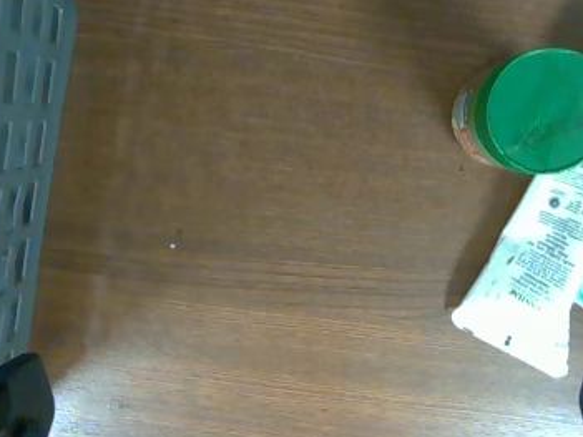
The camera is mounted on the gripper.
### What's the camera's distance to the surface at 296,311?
About 38.1 cm.

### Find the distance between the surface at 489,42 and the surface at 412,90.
Just about 5.9 cm.

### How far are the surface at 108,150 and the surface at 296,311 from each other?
roughly 17.0 cm

